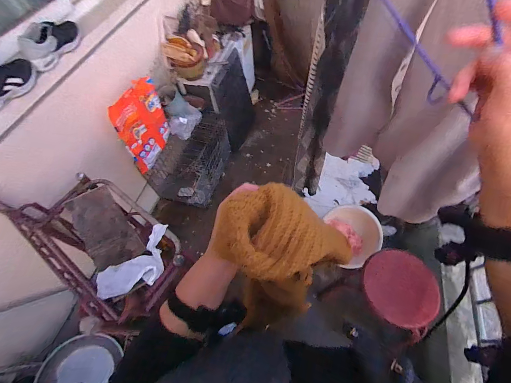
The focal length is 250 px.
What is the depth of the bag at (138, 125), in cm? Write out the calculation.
Edges: (148, 77), (142, 174)
Actual size ≈ 49.7 cm
Size in the image = √((148 - 142)² + (174 - 77)²) = 97 px
Distance from the camera = focal length · actual size / size in the image = 250 · 49.7 / 97 = 128.1 cm
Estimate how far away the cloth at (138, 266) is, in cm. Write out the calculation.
Edges: (96, 287), (167, 226)
Actual size ≈ 30.9 cm
Size in the image = √((167 - 96)² + (287 - 226)²) = 94 px
Distance from the camera = focal length · actual size / size in the image = 250 · 30.9 / 94 = 82.2 cm
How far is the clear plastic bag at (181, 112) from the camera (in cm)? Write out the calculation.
Edges: (190, 104), (170, 133)
Actual size ≈ 20.6 cm
Size in the image = √((190 - 170)² + (133 - 104)²) = 35 px
Distance from the camera = focal length · actual size / size in the image = 250 · 20.6 / 35 = 147.1 cm
